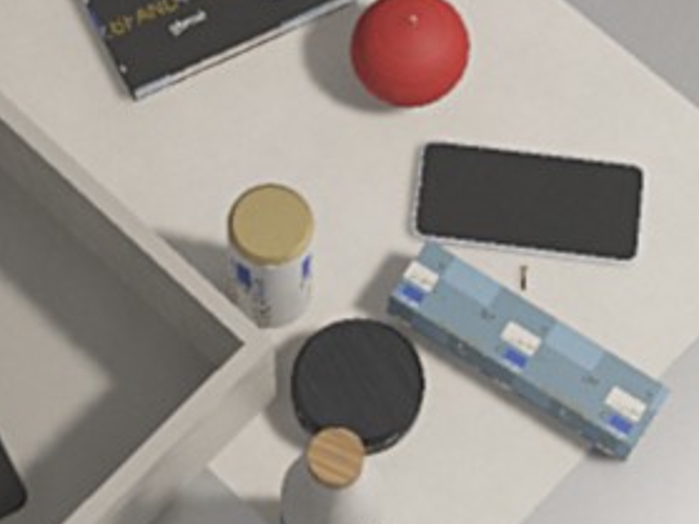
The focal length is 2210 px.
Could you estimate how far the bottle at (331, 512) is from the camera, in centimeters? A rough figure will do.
Relative to the camera, the bottle at (331, 512) sits at a depth of 124 centimeters.
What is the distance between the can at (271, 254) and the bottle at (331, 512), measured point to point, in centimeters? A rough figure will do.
The segment joining the can at (271, 254) and the bottle at (331, 512) has a length of 17 centimeters.
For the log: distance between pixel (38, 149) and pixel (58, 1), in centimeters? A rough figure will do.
The distance of pixel (38, 149) from pixel (58, 1) is about 20 centimeters.
